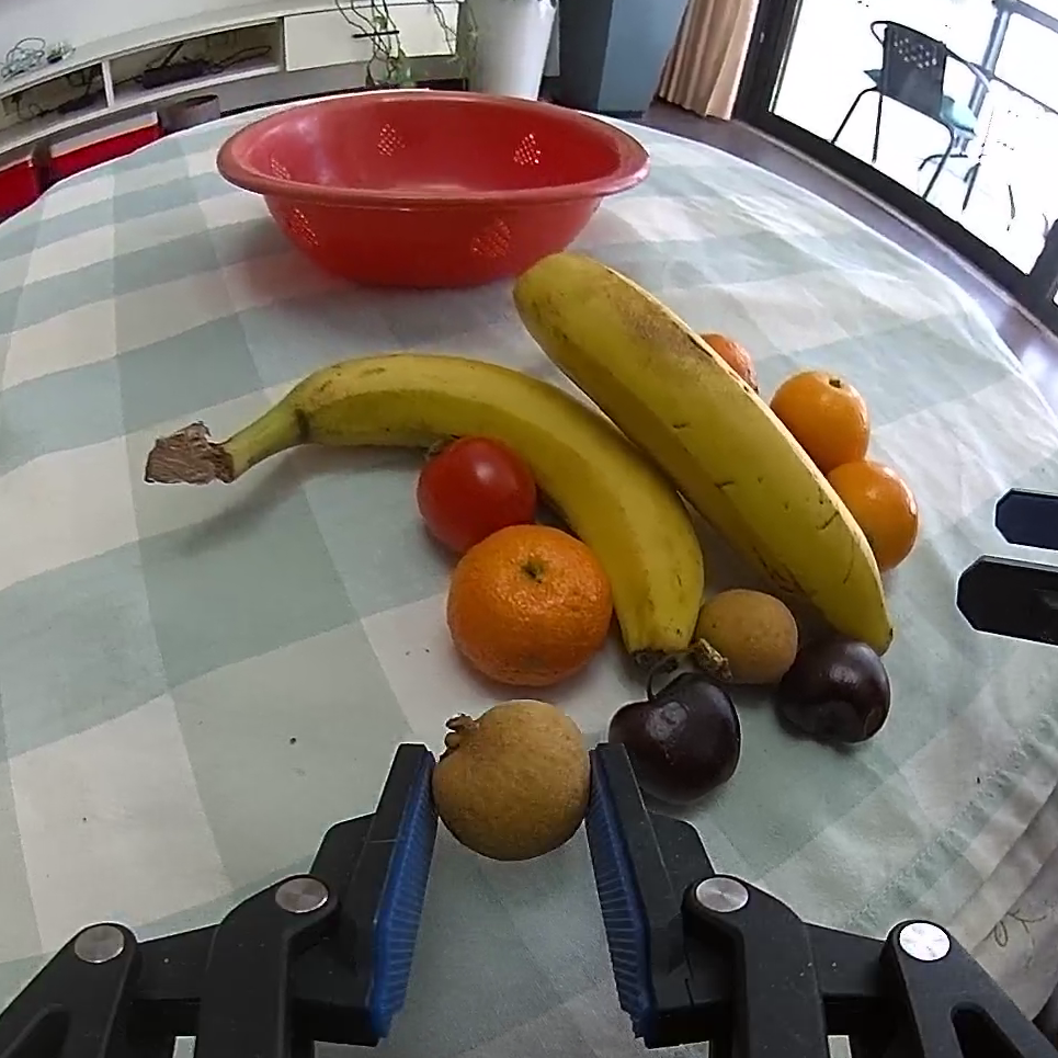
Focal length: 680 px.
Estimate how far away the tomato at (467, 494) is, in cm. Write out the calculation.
True span ~ 3.2 cm
Edges: (419, 516), (529, 467)
Apparent span = sqrt((529 - 419)**2 + (516 - 467)**2) = 120 px
Distance from the camera = focal length * true span / apparent span = 680 * 3.2 / 120 = 18.1 cm
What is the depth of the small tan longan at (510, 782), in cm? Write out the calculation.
True span ~ 2.8 cm
Edges: (510, 701), (510, 861)
Apparent span = 861 - 701 = 160 px
Distance from the camera = focal length * true span / apparent span = 680 * 2.8 / 160 = 11.9 cm
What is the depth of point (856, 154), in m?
2.020
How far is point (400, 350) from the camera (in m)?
0.244
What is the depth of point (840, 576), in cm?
16.4
